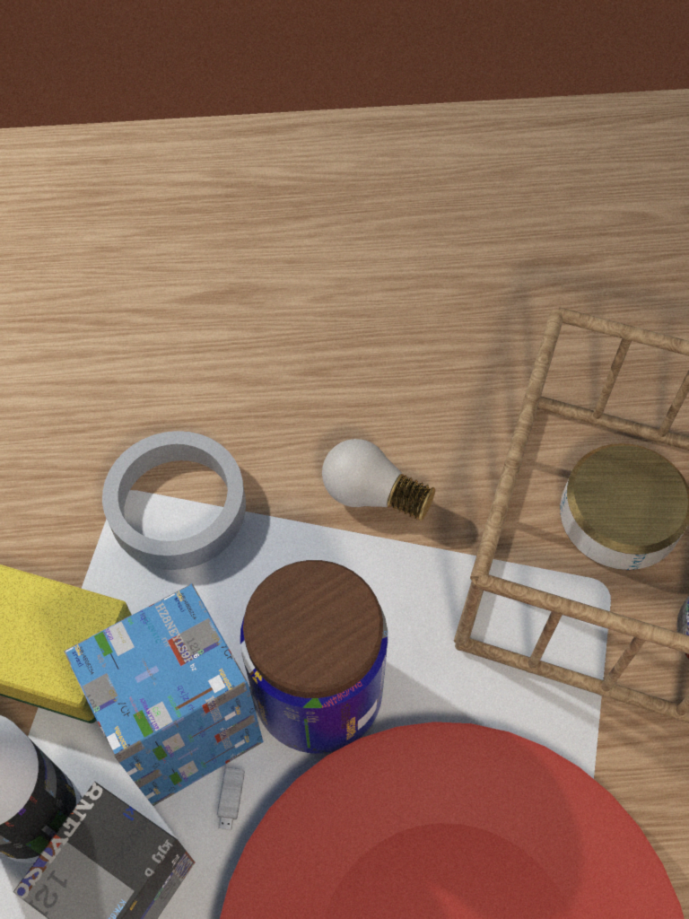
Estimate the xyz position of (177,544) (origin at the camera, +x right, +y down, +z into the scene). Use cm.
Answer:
(-11.3, 5.7, 71.0)

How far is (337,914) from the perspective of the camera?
0.615 m

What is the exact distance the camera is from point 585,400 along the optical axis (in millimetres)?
795

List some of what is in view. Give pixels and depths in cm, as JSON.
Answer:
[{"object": "jar", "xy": [315, 655], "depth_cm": 56.7}]

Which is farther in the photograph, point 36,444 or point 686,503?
point 36,444

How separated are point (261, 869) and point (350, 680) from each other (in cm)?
14.0

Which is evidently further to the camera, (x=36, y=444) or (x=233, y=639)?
(x=36, y=444)

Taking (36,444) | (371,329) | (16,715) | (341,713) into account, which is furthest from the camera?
(371,329)

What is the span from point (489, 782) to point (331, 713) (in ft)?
0.409

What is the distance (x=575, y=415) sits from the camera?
0.778m

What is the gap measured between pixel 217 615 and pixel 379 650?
0.556 feet

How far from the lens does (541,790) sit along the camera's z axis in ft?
2.094

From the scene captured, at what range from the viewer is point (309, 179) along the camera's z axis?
2.972 feet

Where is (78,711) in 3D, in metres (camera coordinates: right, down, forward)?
(-0.164, 0.155, 0.651)

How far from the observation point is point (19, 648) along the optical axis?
2.162 ft

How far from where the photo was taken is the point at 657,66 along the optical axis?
84.29 inches

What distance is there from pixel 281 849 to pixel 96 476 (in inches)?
11.69

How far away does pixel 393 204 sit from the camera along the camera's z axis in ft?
2.927
